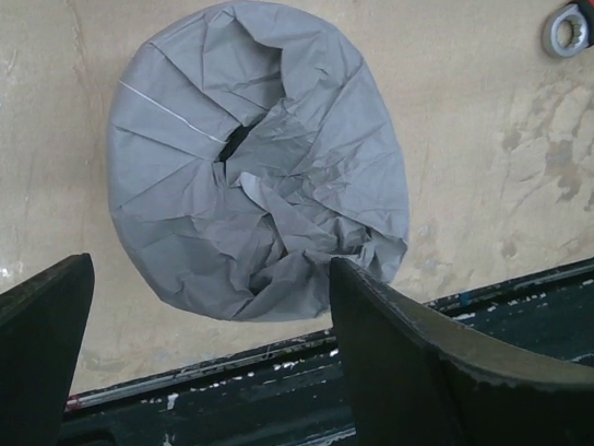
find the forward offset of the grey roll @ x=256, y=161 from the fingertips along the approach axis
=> I'd say 30 millimetres.
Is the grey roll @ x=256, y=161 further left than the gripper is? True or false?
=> False
